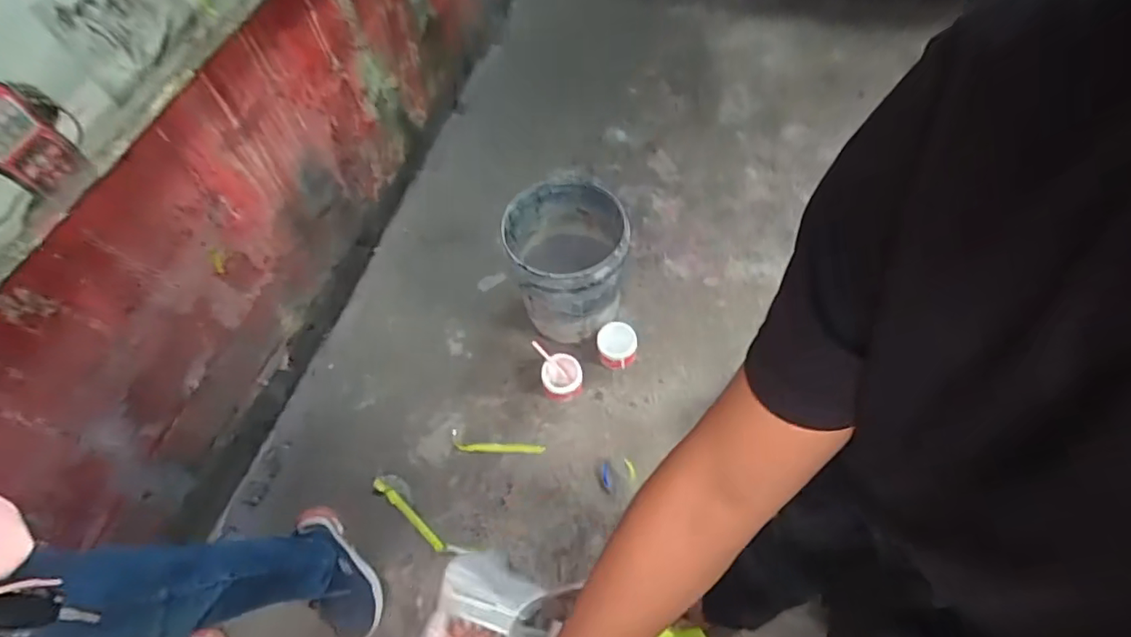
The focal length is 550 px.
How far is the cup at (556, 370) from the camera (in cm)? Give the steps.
Edges: (536, 340), (551, 397)
True size ~ 16.1 cm
Apparent size = sqrt((551 - 536)**2 + (397 - 340)**2) = 59 px
Distance = focal length * true size / apparent size = 550 * 16.1 / 59 = 150.1 cm
